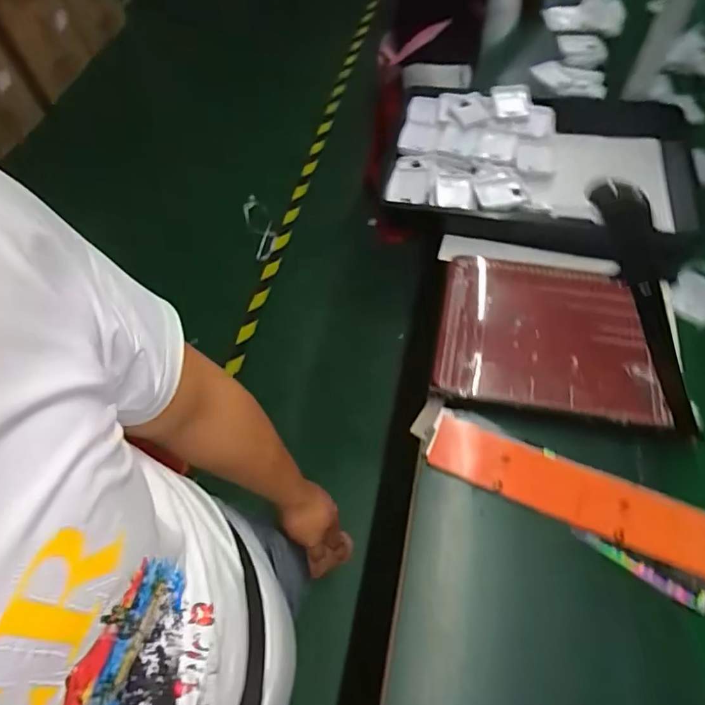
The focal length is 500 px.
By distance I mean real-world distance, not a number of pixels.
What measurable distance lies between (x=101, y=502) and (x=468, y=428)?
0.574 metres

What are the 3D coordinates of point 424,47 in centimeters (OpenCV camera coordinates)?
(20.5, -86.4, 137.1)

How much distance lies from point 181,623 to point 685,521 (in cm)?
60.4

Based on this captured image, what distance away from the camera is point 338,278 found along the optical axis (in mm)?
1951

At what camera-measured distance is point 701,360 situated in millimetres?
790

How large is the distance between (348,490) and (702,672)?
1015 millimetres

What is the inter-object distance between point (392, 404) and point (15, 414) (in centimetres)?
156.3

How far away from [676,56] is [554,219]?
626 millimetres

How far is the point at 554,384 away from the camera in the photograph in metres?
0.715

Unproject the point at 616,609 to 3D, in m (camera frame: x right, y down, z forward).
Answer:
(0.449, 0.433, 0.868)

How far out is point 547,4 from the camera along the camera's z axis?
117.6 centimetres

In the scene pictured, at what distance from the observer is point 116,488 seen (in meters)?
0.248

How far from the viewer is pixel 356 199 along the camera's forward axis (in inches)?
79.11

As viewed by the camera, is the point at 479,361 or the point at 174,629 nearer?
the point at 174,629

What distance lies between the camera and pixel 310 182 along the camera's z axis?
2044 mm

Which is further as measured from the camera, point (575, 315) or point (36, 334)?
point (575, 315)

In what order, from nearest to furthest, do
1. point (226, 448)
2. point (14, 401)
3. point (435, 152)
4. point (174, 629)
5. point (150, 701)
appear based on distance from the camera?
point (14, 401) → point (150, 701) → point (174, 629) → point (226, 448) → point (435, 152)

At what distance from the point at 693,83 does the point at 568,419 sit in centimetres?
87.3

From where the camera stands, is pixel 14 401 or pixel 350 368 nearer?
pixel 14 401

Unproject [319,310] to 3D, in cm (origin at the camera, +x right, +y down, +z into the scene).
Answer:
(-12.6, -16.6, 191.4)

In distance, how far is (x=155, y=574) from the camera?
0.283 meters

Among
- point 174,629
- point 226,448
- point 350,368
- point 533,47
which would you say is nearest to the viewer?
point 174,629

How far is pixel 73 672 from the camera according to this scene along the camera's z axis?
228 millimetres
